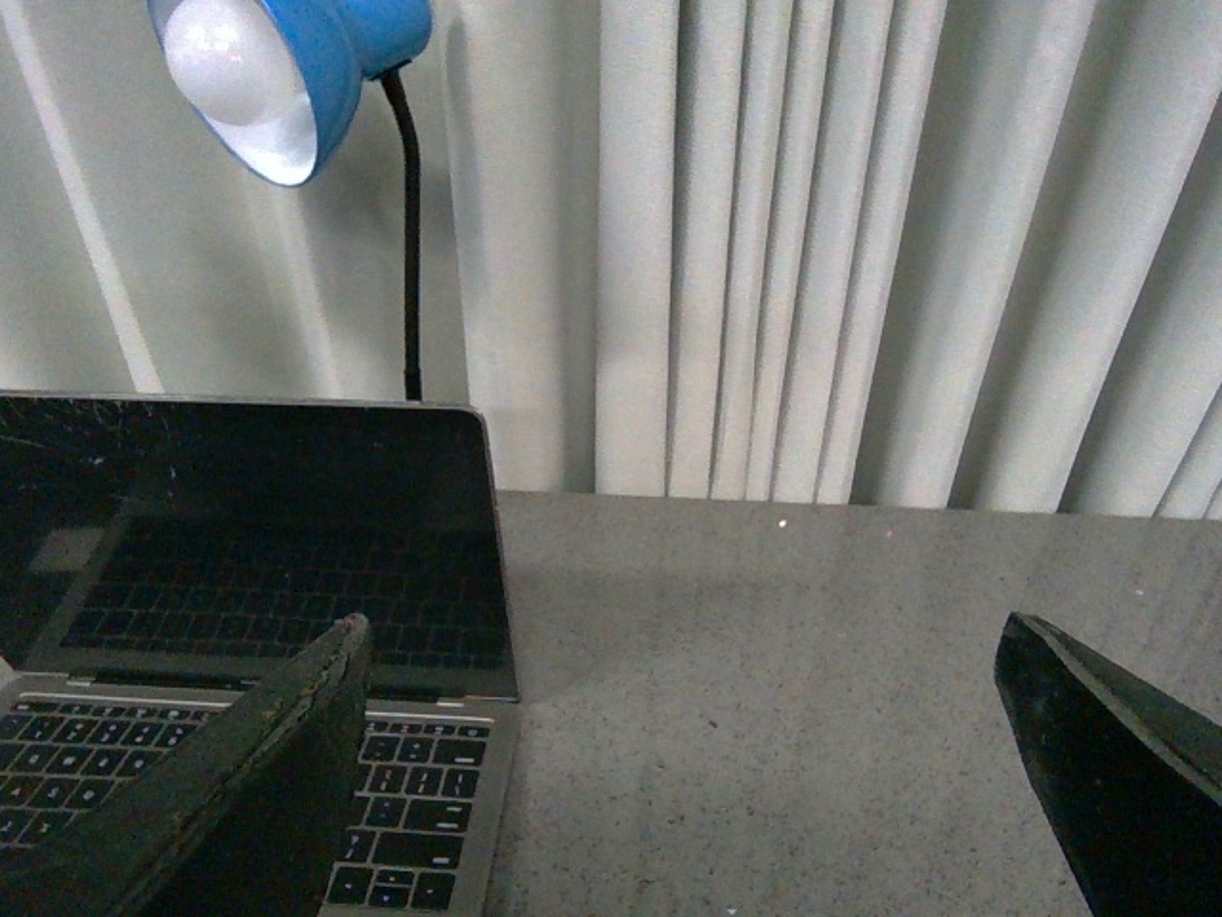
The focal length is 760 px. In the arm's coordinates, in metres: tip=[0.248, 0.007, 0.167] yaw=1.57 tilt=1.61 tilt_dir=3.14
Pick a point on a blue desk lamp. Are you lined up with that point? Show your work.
Blue desk lamp: pixel (287, 69)
Where the gripper would land, going straight down: below the image
Gap right in the image ≈ -0.160 m
Gap up in the image ≈ 0.323 m
Image right, in the arm's axes = (cos(yaw), sin(yaw)) = (cos(1.57), sin(1.57)) = (0.001, 1.000)
Image up, in the arm's axes = (-sin(yaw), cos(yaw)) = (-1.000, 0.001)
Move = gap right × image right + gap up × image up = -0.160 × (0.001, 1.000) + 0.323 × (-1.000, 0.001) = (-0.323, -0.160) m
Goal = tip + move = (0.248, 0.007) + (-0.323, -0.160) = (-0.075, -0.153) m
Distance to move = √((-0.323)² + (-0.160)²) = 0.360 m
Lined up (within 0.02 m)? 0.360 ≥ 0.02, so no
